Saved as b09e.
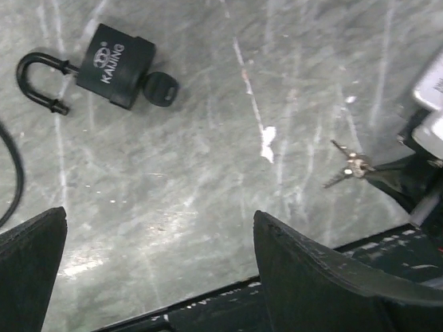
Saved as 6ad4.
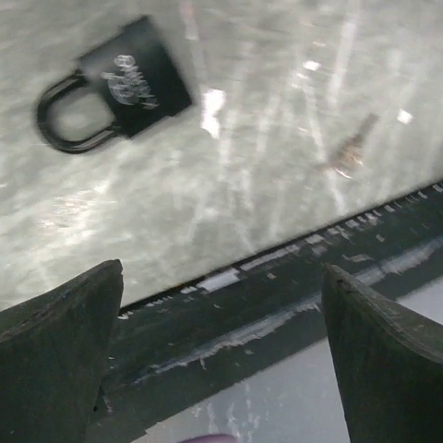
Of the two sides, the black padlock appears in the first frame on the left.
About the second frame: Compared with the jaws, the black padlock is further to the left in the image.
